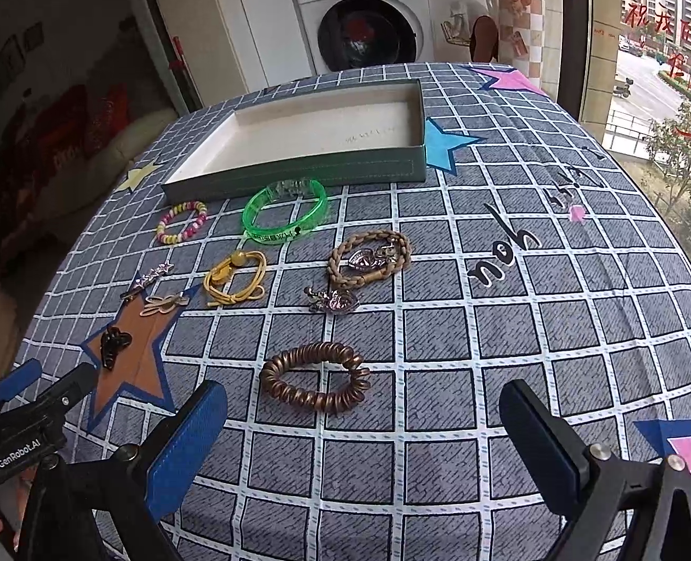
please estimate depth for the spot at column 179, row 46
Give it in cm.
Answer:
90.3 centimeters
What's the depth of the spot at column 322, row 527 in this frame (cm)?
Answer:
12.6 centimeters
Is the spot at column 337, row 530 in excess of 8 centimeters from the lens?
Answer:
Yes
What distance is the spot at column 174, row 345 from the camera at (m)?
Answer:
0.214 meters
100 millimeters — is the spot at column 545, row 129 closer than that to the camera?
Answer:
No
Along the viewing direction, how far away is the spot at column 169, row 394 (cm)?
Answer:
19.0 centimeters
